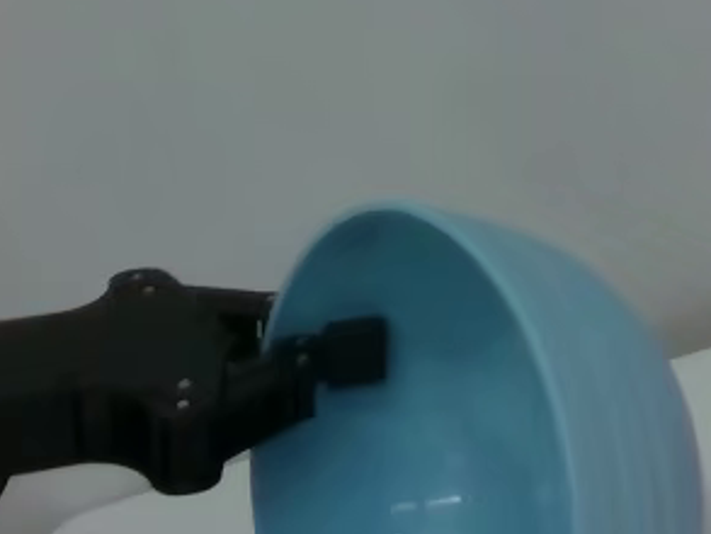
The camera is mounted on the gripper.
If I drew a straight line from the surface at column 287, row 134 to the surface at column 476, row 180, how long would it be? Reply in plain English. The vector from the surface at column 287, row 134 to the surface at column 476, row 180 has a length of 3.4 inches.
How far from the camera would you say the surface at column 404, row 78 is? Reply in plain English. In camera coordinates, the surface at column 404, row 78 has a depth of 22.9 inches.
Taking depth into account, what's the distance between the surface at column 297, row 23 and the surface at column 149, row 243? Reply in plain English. Straight-line distance, the surface at column 297, row 23 to the surface at column 149, row 243: 6.9 inches.
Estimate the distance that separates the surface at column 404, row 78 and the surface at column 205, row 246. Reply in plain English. As the crow flies, the surface at column 404, row 78 to the surface at column 205, row 246 is 6.6 inches.
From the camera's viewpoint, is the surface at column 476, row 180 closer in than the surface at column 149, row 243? yes
